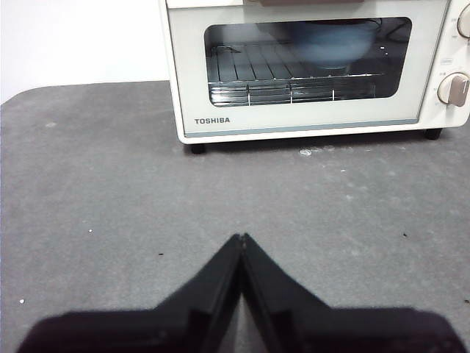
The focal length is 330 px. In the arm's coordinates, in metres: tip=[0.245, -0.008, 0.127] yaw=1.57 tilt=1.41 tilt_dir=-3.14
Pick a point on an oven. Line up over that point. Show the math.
Oven: at (308, 70)
Going straight down, the gripper lands: below the image
Error right in the image ≈ 0.076 m
Error up in the image ≈ 0.293 m
Image right, in the arm's axes = (cos(yaw), sin(yaw)) = (cos(1.57), sin(1.57)) = (0.001, 1.000)
Image up, in the arm's axes = (-sin(yaw), cos(yaw)) = (-1.000, 0.001)
Move = error right × image right + error up × image up = 0.076 × (0.001, 1.000) + 0.293 × (-1.000, 0.001) = (-0.293, 0.076) m
Goal = tip + move = (0.245, -0.008) + (-0.293, 0.076) = (-0.048, 0.068) m
Length of the move = √((-0.293)² + 0.076²) = 0.303 m
Lined up to begin with (within 0.02 m)? 0.303 ≥ 0.02, so no
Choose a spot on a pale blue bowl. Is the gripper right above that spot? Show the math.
Pale blue bowl: at (331, 43)
Going straight down, the gripper lands: below the image
Error right in the image ≈ 0.098 m
Error up in the image ≈ 0.291 m
Image right, in the arm's axes = (cos(yaw), sin(yaw)) = (cos(1.57), sin(1.57)) = (0.001, 1.000)
Image up, in the arm's axes = (-sin(yaw), cos(yaw)) = (-1.000, 0.001)
Move = error right × image right + error up × image up = 0.098 × (0.001, 1.000) + 0.291 × (-1.000, 0.001) = (-0.291, 0.098) m
Goal = tip + move = (0.245, -0.008) + (-0.291, 0.098) = (-0.046, 0.090) m
Length of the move = √((-0.291)² + 0.098²) = 0.307 m
Lined up (within 0.02 m)? 0.307 ≥ 0.02, so no
